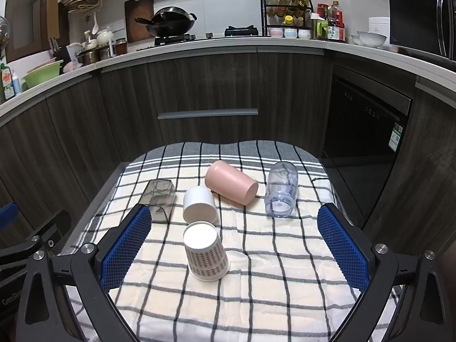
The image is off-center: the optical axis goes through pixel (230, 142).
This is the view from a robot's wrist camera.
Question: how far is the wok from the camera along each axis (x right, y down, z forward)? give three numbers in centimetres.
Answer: (-37.6, -75.9, 100.9)

